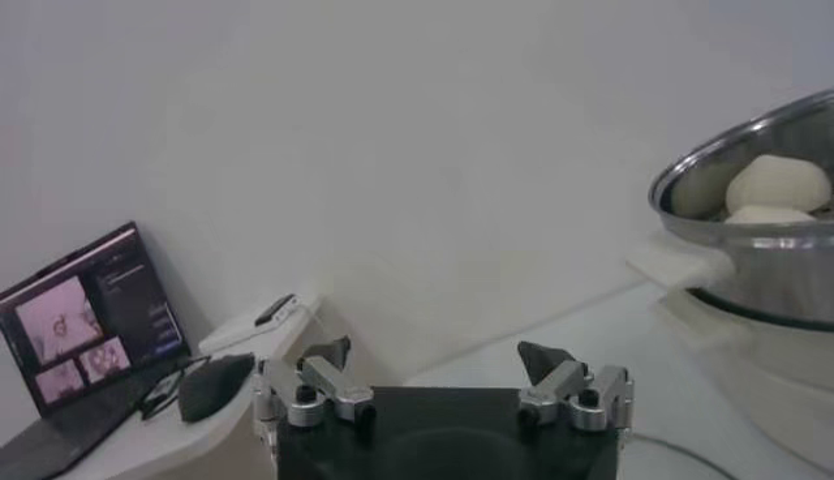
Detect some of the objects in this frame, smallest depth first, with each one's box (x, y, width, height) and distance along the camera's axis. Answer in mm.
- metal steamer pot: [628, 89, 206, 242], 266 mm
- white steamed bun: [726, 205, 88, 19], 357 mm
- white steamed bun: [726, 155, 105, 59], 377 mm
- black computer mouse: [179, 353, 75, 70], 461 mm
- black laptop: [0, 223, 190, 257], 756 mm

